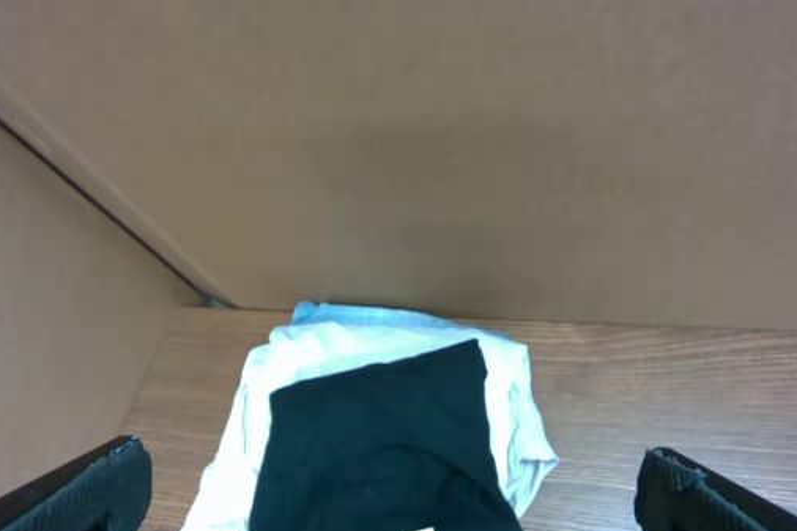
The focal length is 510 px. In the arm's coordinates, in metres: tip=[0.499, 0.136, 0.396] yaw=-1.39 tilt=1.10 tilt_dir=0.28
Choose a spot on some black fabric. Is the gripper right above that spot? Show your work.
Black fabric: pixel (380, 471)
Going straight down, the gripper lands: below the image
Offset right in the image ≈ -0.062 m
Offset up in the image ≈ 0.082 m
Image right, in the arm's axes = (cos(yaw), sin(yaw)) = (cos(-1.39), sin(-1.39)) = (0.180, -0.984)
Image up, in the arm's axes = (-sin(yaw), cos(yaw)) = (0.984, 0.180)
Move = offset right × image right + offset up × image up = -0.062 × (0.180, -0.984) + 0.082 × (0.984, 0.180) = (0.070, 0.076) m
New position = tip + move = (0.499, 0.136) + (0.070, 0.076) = (0.569, 0.212) m
Distance to move = √(0.070² + 0.076²) = 0.103 m
Lined up (within 0.02 m)? 0.103 ≥ 0.02, so no
